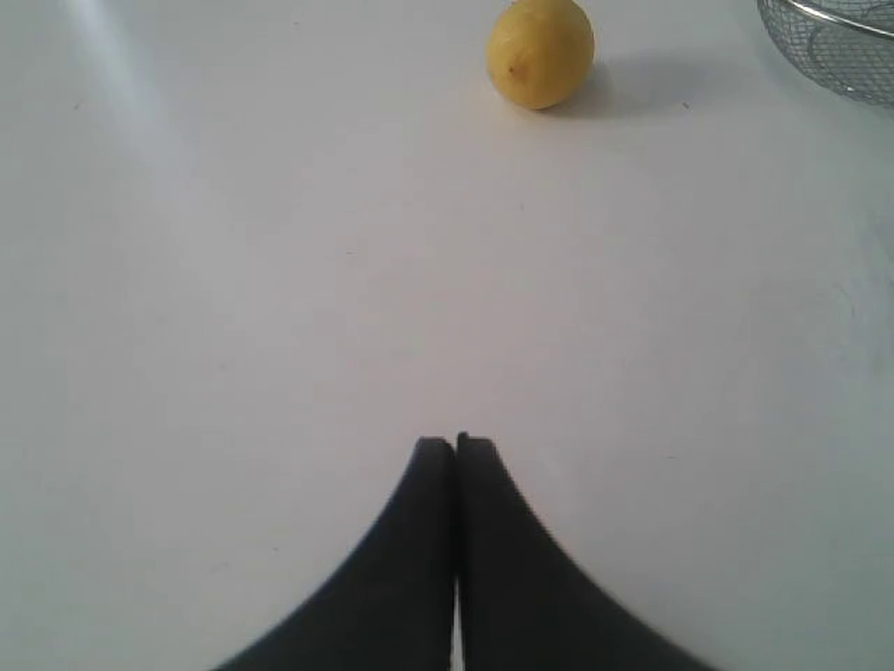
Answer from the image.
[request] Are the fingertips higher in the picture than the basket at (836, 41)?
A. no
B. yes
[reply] A
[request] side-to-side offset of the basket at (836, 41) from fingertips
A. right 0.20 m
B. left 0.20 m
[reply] A
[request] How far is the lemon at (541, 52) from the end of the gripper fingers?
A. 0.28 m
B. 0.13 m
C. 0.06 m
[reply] A
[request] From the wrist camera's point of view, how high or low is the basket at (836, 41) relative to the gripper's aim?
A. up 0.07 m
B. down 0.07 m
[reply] A
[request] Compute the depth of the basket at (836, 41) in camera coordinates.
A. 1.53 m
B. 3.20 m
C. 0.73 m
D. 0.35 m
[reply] D
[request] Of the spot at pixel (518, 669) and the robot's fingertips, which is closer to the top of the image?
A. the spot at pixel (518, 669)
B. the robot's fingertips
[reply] B
